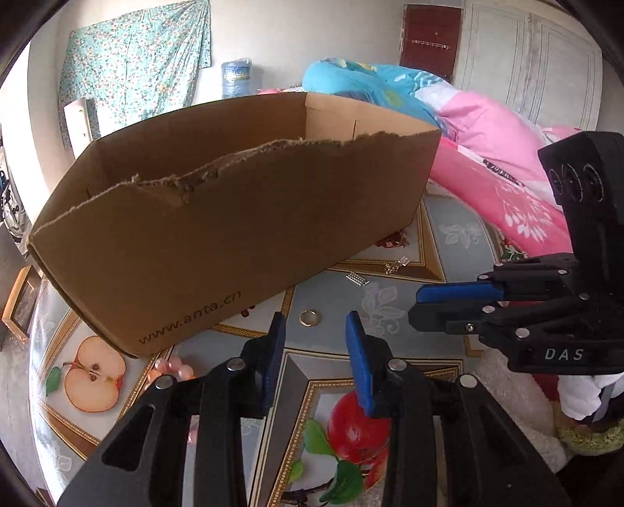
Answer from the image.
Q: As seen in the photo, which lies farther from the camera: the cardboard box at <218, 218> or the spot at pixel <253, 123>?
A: The spot at pixel <253, 123>.
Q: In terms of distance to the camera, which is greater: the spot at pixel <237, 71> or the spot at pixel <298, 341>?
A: The spot at pixel <237, 71> is the farther one.
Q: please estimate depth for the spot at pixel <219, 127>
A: The camera is 24.8 centimeters from the spot at pixel <219, 127>.
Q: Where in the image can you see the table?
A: <390, 308>
